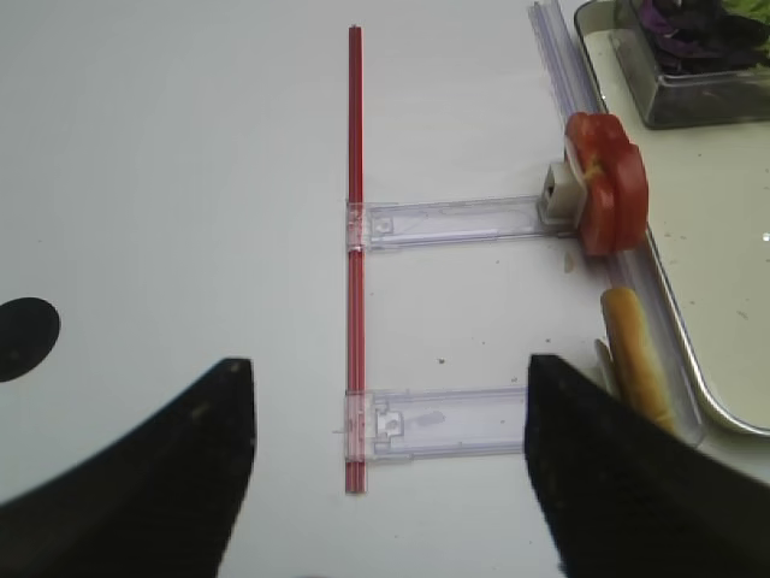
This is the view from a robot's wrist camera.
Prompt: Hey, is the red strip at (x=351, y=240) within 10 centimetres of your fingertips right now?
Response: nope

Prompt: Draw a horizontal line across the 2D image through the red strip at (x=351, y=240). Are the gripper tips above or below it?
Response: Below.

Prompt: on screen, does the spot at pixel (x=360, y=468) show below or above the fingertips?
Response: Below.

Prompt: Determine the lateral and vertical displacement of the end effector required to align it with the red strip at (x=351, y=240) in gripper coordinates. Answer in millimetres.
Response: Left by 22 millimetres, down by 65 millimetres.

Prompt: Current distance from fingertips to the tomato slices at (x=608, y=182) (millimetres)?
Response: About 262 millimetres.

